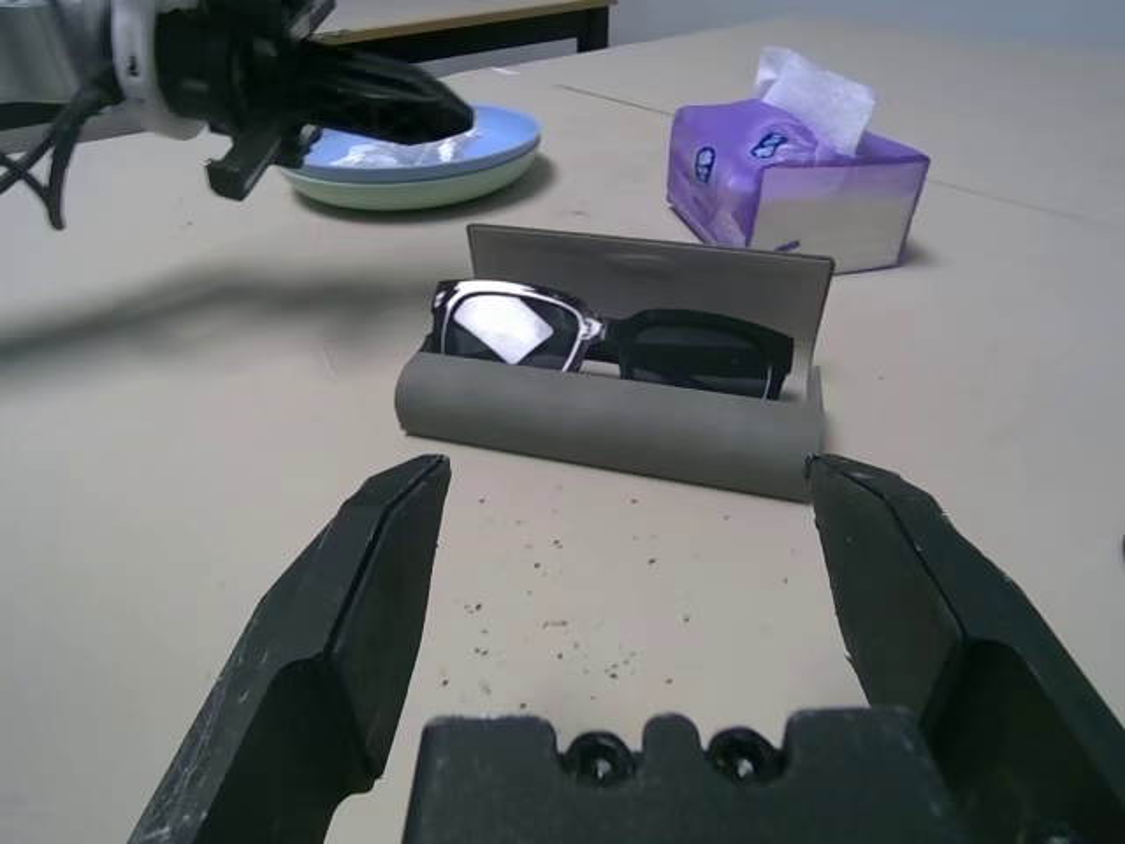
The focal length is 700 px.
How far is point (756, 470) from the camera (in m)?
0.231
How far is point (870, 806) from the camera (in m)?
0.055
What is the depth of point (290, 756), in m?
0.074
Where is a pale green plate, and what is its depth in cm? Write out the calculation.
Position in the image: (459, 189)
Edge pixels: (301, 193), (518, 176)
Size in pixels = √((518 - 301)² + (193 - 176)²) = 218 px
Real size ≈ 14.3 cm
Distance from the camera = focal length · real size / size in pixels = 700 · 14.3 / 218 = 45.9 cm
